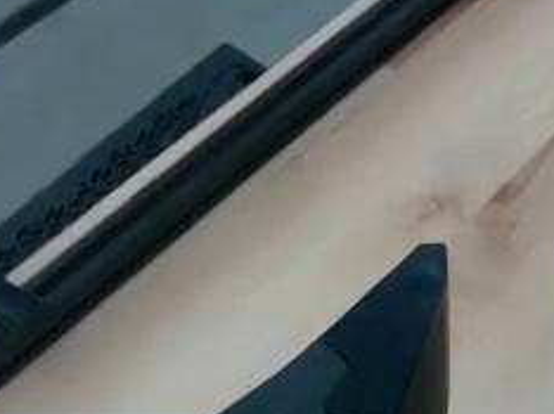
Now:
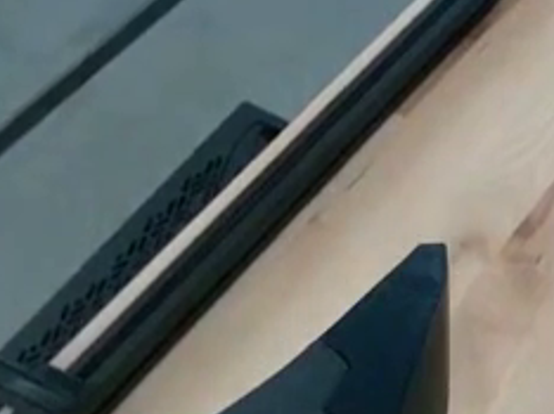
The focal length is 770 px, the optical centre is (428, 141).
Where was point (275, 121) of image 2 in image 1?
[255, 66]
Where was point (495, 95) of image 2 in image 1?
[488, 60]
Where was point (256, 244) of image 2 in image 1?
[231, 182]
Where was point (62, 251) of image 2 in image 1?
[22, 175]
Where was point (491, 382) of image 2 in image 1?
[454, 341]
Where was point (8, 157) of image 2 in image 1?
out of view
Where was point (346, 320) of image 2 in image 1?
on the gripper
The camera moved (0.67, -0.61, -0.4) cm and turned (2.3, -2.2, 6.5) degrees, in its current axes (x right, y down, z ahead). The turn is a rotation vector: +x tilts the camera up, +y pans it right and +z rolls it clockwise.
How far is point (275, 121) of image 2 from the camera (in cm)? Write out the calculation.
In image 1: (255, 66)
Lens distortion: small
With the camera's turn undone = (255, 66) rotated by (-2.3, 2.2, -6.5) degrees = (281, 116)
Disparity in x = 281 − 275 = 6 px, too small to triangulate
Depth by eye ≈ 79.7 cm
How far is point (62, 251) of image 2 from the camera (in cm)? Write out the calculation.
In image 1: (22, 175)
Lens distortion: small
With the camera's turn undone = (22, 175) rotated by (-2.3, 2.2, -6.5) degrees = (66, 248)
Disparity in x = 66 − 62 = 4 px, too small to triangulate
Depth by eye ≈ 153.0 cm
